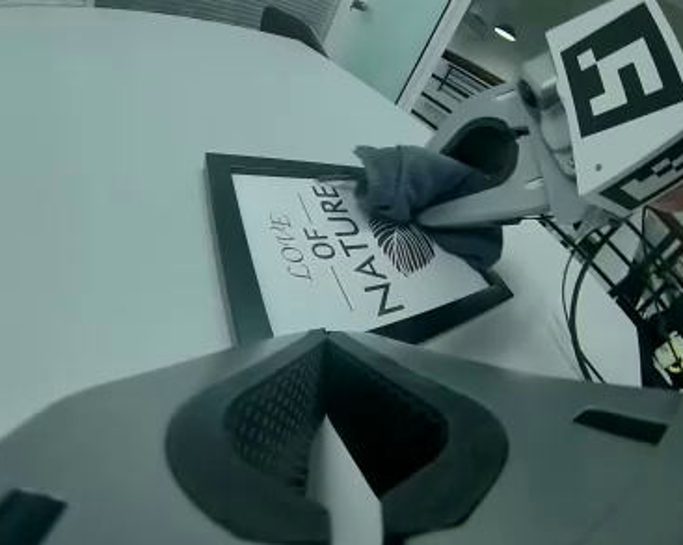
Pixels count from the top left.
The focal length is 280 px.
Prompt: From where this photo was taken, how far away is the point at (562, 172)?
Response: approx. 5.1 inches

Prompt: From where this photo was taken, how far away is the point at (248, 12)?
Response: approx. 32.7 inches

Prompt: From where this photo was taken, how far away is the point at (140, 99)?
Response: approx. 6.9 inches

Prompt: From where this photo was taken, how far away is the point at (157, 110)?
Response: approx. 7.0 inches

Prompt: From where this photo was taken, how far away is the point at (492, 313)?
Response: approx. 7.9 inches

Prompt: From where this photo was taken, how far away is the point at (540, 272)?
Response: approx. 11.2 inches

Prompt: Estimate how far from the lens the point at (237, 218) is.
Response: approx. 5.8 inches

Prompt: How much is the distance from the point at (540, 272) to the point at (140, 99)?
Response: approx. 17.2 inches

